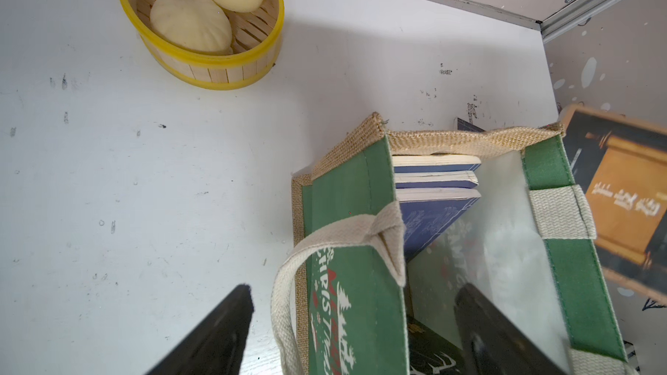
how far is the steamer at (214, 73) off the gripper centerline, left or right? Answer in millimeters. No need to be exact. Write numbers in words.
left: one hundred fifty-eight millimetres
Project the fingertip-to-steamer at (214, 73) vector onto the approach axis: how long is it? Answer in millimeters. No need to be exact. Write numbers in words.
two hundred thirty-two millimetres
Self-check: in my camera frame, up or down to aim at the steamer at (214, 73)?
up
